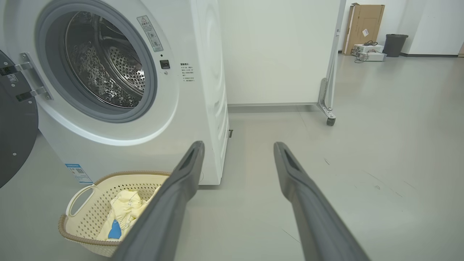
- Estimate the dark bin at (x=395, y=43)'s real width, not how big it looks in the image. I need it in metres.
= 0.23
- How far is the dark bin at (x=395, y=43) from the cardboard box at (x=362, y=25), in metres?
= 0.49
